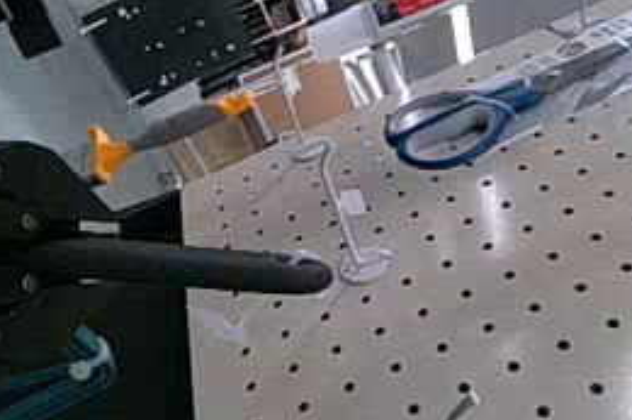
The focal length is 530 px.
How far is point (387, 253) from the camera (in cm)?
36.5
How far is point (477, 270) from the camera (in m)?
0.33
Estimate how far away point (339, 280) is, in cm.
36.6
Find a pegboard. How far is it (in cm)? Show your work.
Position in the image: (168, 32)
Endpoints: (109, 64), (233, 2)
Size in the image = sqrt((233 - 109)^2 + (64 - 2)^2) = 139 px
Physical size ≈ 116.7 cm
Depth = focal length * physical size / size in the image = 530 * 116.7 / 139 = 445.0 cm
